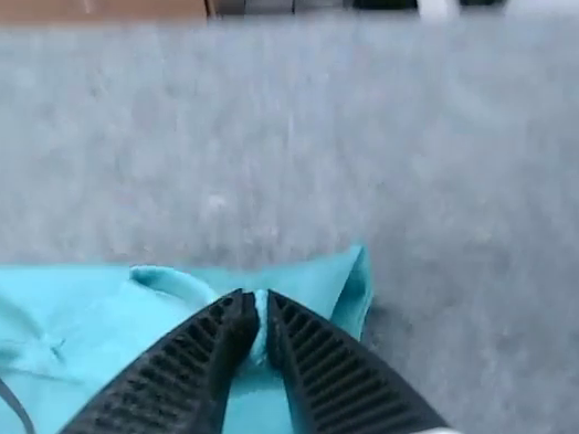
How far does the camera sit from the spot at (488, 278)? 21.0 centimeters.
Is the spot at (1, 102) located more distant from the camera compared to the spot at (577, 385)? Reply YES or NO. YES.
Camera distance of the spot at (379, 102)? 23.8 centimeters.
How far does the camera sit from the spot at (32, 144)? 23.8 centimeters.
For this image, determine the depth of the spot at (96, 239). 22.2 centimeters.
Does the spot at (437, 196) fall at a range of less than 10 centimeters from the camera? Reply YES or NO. NO.
